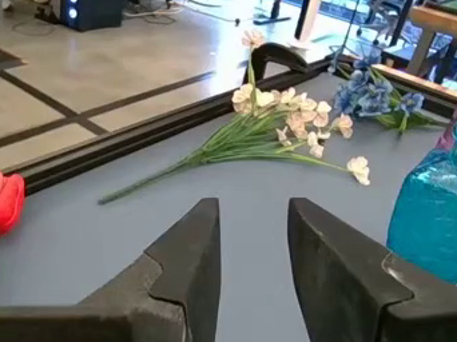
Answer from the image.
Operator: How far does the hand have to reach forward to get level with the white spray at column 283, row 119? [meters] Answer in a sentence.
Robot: For the fingertips to be even with the white spray at column 283, row 119, the arm must advance 0.402 meters.
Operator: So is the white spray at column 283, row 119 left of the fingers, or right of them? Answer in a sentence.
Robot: With respect to the fingers, the white spray at column 283, row 119 is located on the right.
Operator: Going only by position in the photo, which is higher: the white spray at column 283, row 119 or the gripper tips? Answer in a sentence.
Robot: The white spray at column 283, row 119 is higher in the photo.
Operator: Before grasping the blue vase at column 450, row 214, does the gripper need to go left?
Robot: no
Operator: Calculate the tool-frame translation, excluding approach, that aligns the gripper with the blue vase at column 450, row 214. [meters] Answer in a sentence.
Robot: In the tool frame, pointing the fingers straight at the blue vase at column 450, row 214 calls for a shift of 0.149 meters to the right and 0.088 meters down.
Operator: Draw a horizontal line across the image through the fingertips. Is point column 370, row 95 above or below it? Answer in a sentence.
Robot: In the image, point column 370, row 95 is above the fingertips.
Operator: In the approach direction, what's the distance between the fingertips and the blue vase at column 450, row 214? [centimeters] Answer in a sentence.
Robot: The gripper's remaining advance to be level with the blue vase at column 450, row 214 is 16.1 centimeters.
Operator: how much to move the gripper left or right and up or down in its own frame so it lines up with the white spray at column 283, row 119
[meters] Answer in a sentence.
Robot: The in-plane displacement from the gripper axis to the white spray at column 283, row 119 amounts to 0.072 meters to the right and 0.094 meters down.
